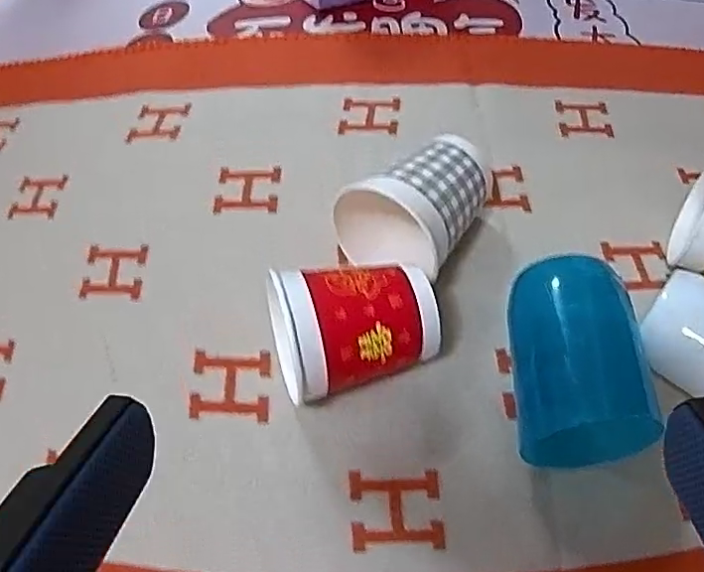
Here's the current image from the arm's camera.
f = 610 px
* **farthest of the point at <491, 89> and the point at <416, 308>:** The point at <491, 89>.
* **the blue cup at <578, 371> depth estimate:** 28 centimetres.
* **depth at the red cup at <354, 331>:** 30 centimetres.
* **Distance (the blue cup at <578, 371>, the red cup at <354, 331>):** 11 centimetres.
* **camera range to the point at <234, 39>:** 55 centimetres.
